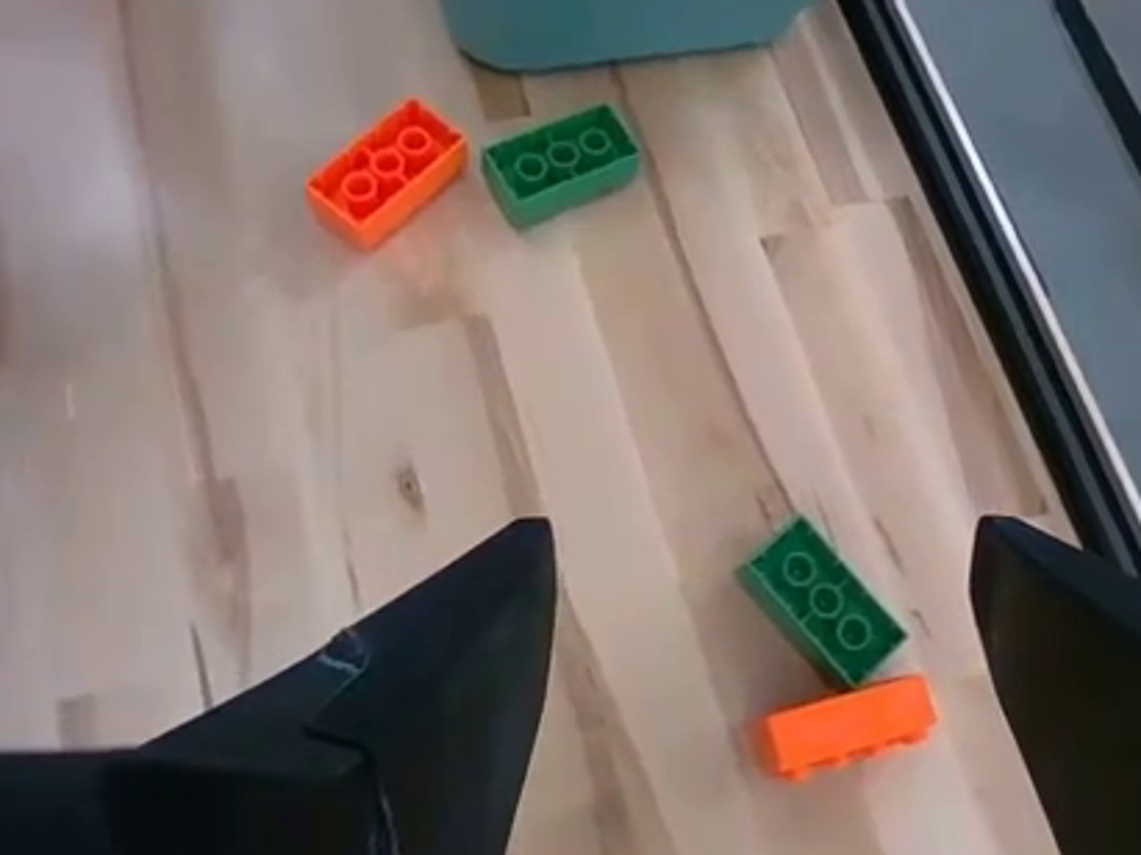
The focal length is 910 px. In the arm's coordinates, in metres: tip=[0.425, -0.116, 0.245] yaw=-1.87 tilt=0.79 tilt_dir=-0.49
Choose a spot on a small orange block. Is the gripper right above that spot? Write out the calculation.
Small orange block: pixel (387, 176)
Where the gripper would land: (603, 722)
Error right in the picture ~ -0.102 m
Error up in the picture ~ 0.210 m
Picture right, in the arm's axes = (cos(yaw), sin(yaw)) = (cos(-1.87), sin(-1.87)) = (-0.295, -0.956)
Picture up, in the arm's axes = (-sin(yaw), cos(yaw)) = (0.956, -0.295)
Move = error right * picture right + error up * picture up = -0.102 * (-0.295, -0.956) + 0.210 * (0.956, -0.295) = (0.231, 0.036) m
Target = tip + move = (0.425, -0.116) + (0.231, 0.036) = (0.656, -0.080) m
Distance to move = sqrt(0.231**2 + 0.036**2) = 0.234 m
Lined up (within 0.02 m)? 0.234 >= 0.02, so no
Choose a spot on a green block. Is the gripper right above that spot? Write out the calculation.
Green block: pixel (567, 162)
Where the gripper would land: (603, 722)
Error right in the picture ~ -0.030 m
Error up in the picture ~ 0.235 m
Picture right, in the arm's axes = (cos(yaw), sin(yaw)) = (cos(-1.87), sin(-1.87)) = (-0.295, -0.956)
Picture up, in the arm's axes = (-sin(yaw), cos(yaw)) = (0.956, -0.295)
Move = error right * picture right + error up * picture up = -0.030 * (-0.295, -0.956) + 0.235 * (0.956, -0.295) = (0.234, -0.041) m
Target = tip + move = (0.425, -0.116) + (0.234, -0.041) = (0.659, -0.157) m
Distance to move = sqrt(0.234**2 + (-0.041)**2) = 0.238 m
Lined up (within 0.02 m)? 0.238 >= 0.02, so no
